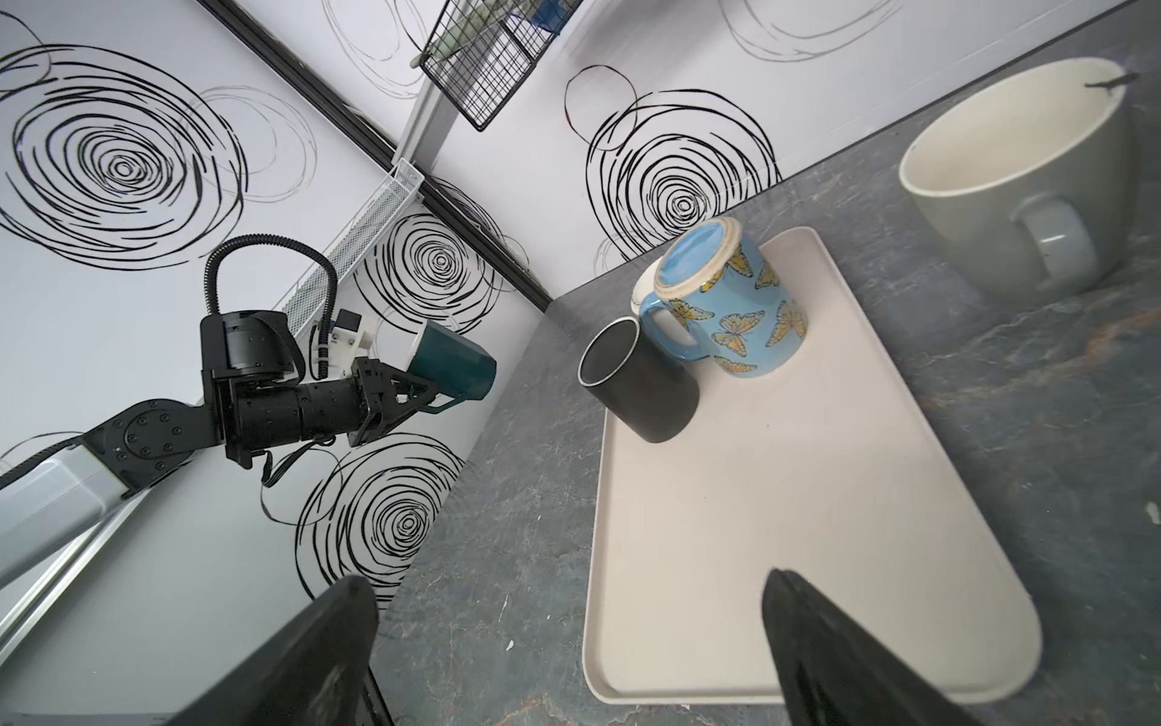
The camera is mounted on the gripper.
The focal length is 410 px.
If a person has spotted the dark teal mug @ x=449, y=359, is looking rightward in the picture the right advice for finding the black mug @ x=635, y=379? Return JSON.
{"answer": "yes"}
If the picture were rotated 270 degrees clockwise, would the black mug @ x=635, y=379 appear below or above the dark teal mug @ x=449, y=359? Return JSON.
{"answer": "above"}
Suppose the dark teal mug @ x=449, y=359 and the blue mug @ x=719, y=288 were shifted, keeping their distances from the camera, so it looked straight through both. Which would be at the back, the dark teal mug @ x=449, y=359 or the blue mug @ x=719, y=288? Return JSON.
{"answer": "the dark teal mug"}
